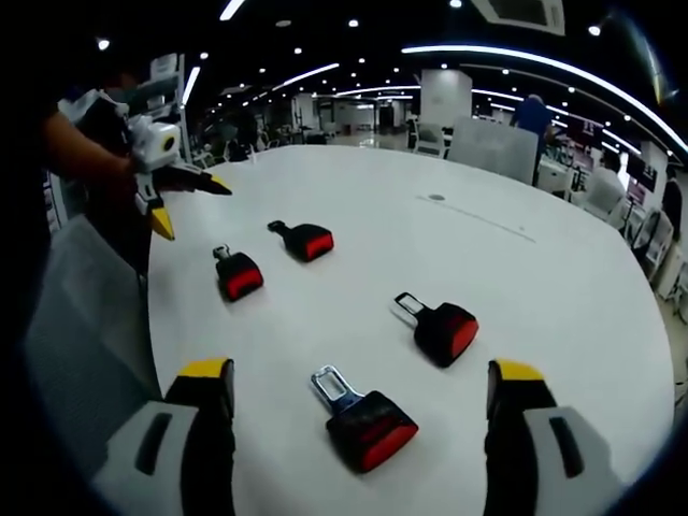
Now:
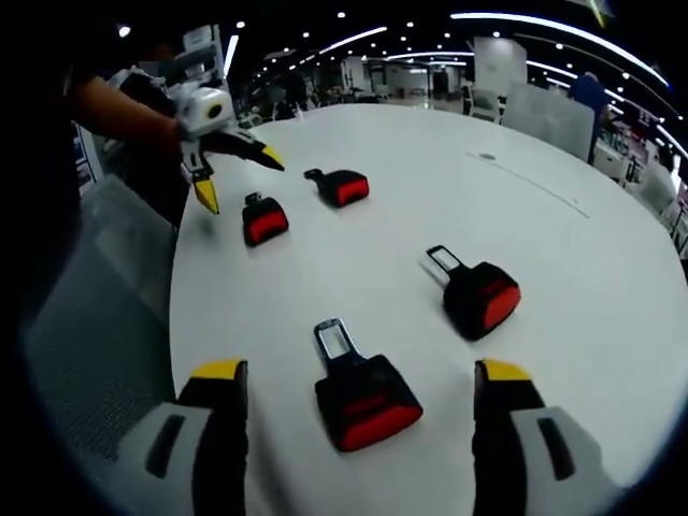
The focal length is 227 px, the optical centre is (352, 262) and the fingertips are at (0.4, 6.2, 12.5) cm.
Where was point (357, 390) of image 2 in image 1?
[366, 421]
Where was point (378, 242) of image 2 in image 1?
[349, 293]
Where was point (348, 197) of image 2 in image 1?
[315, 251]
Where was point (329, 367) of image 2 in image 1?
[333, 407]
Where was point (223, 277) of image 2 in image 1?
[207, 333]
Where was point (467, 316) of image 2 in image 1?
[437, 349]
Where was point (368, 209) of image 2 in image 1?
[333, 261]
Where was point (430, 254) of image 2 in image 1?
[397, 301]
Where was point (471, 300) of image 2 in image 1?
[439, 335]
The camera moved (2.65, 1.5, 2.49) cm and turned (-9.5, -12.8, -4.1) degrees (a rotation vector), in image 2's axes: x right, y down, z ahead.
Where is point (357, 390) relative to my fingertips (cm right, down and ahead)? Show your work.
Same point in image 1: (366, 421)
Lens distortion: large, but it has little effect on this depth
Corrected for the turn = (366, 421) rotated by (9.5, 12.8, 4.1) degrees = (405, 377)
Parallax in x = 405 - 357 = 48 px
Pixels from centre = 405 - 352 = 53 px
Depth = (focal length · move right - pixels from centre · move ahead) / parallax = (227 · 2.65 - 53 · 2.49) / 48 = (601.55 - 131.97) / 48 = 469.58 / 48 = 9.8 cm
Right of the camera ≈ 0.2 cm
Down from the camera ≈ 6.2 cm
Offset = (right, down, depth) - fingertips = (0.2, 6.2, 9.8) - (0.4, 6.2, 12.5) = (-0.2, 0.0, -2.7) cm
Between the fingers? maybe
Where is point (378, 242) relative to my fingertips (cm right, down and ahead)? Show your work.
Same point in image 1: (349, 293)
Lens distortion: small
Corrected for the turn = (349, 293) rotated by (9.5, 12.8, 4.1) degrees = (399, 257)
Parallax in x = 399 - 378 = 21 px
Pixels from centre = 399 - 352 = 47 px
Depth = (focal length · move right - pixels from centre · move ahead) / parallax = (227 · 2.65 - 47 · 2.49) / 21 = (601.55 - 117.03) / 21 = 484.52 / 21 = 23.1 cm
Right of the camera = (x - centre x) · depth / focal length = (378 - 352) · 23.1 / 227 = 2.6 cm
Down from the camera = (y - centre y) · depth / focal length = (242 - 262) · 23.1 / 227 = -2.0 cm
Offset = (right, down, depth) - fingertips = (2.6, -2.0, 23.1) - (0.4, 6.2, 12.5) = (2.2, -8.2, 10.6) cm
Between the fingers? no
